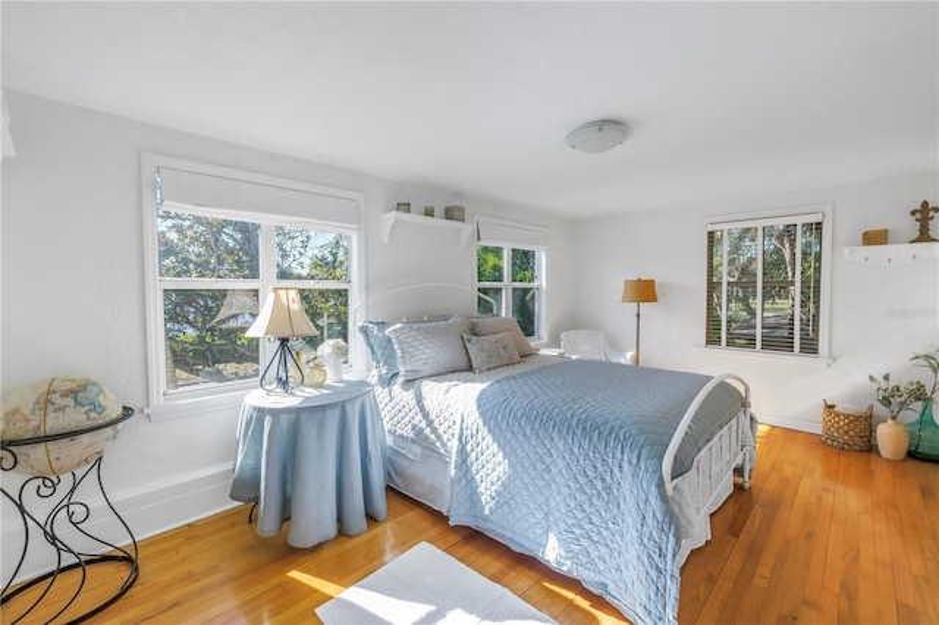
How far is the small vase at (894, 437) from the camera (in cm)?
320.5
